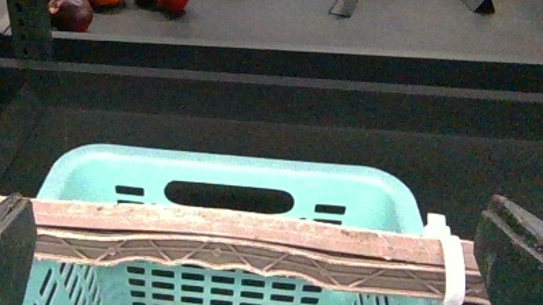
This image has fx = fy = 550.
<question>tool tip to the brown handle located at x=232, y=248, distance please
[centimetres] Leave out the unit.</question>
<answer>13.6</answer>
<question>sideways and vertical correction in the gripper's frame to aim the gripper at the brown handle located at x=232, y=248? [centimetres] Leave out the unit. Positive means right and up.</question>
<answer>[0.4, -10.2]</answer>
